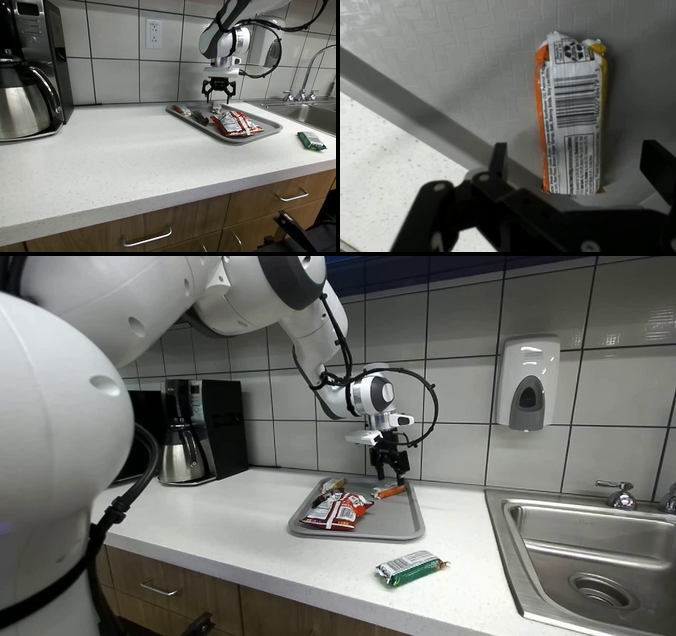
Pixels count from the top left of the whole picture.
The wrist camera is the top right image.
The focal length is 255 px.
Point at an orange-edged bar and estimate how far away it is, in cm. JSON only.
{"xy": [575, 115], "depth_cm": 15.7}
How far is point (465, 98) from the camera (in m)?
0.18
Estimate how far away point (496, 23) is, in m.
0.16
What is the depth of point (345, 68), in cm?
16.5
